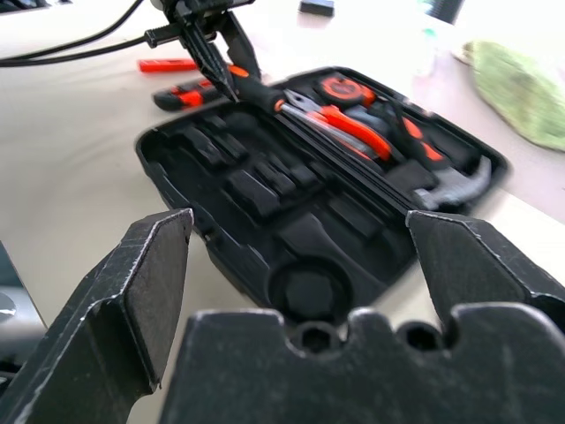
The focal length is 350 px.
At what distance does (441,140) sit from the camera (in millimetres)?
356

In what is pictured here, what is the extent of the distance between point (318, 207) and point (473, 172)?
0.163 m

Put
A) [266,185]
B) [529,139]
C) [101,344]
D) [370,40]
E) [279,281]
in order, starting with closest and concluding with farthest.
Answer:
[101,344], [279,281], [266,185], [529,139], [370,40]

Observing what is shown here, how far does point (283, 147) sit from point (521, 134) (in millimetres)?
288

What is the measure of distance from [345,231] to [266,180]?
81mm

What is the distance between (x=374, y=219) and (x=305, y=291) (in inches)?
3.69

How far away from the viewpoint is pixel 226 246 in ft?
0.816

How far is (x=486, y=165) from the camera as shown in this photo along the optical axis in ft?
1.086

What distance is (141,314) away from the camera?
2.51 inches

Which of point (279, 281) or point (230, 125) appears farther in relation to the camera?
point (230, 125)

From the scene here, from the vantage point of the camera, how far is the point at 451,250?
79 mm

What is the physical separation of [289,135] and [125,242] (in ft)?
0.923

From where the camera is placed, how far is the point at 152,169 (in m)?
0.293

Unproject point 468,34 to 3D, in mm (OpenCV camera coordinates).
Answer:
(295, -272, 540)

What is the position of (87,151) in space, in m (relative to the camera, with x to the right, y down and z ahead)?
(-0.180, -0.055, 0.328)

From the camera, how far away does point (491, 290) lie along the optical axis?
6.5 cm

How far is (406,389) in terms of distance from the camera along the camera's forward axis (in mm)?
45

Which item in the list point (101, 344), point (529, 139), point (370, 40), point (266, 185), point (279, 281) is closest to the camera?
point (101, 344)

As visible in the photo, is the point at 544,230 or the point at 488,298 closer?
the point at 488,298

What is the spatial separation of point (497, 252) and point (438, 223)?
21 mm

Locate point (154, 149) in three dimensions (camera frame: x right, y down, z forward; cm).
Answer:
(-11.2, -5.4, 31.6)

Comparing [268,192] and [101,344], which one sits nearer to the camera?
[101,344]

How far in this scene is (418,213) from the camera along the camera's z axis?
97mm
